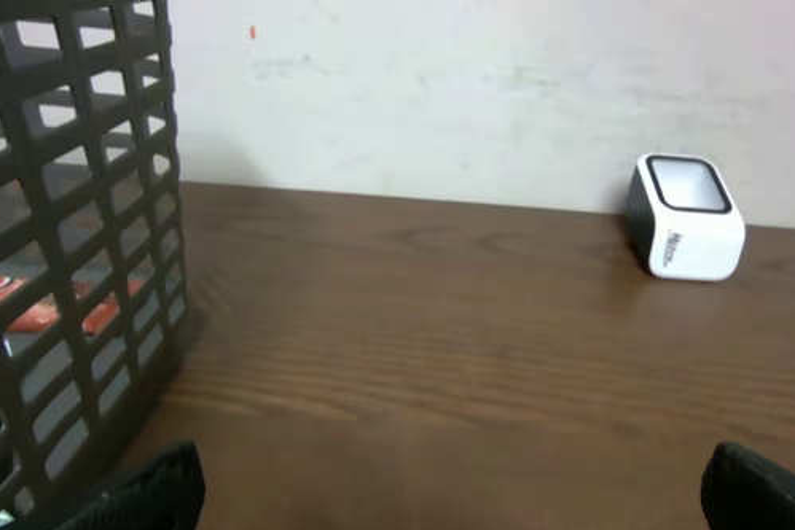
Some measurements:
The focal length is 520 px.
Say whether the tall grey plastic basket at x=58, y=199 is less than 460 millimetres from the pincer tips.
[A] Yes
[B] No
[A]
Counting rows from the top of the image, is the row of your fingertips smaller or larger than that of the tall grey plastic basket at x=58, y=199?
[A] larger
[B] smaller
[A]
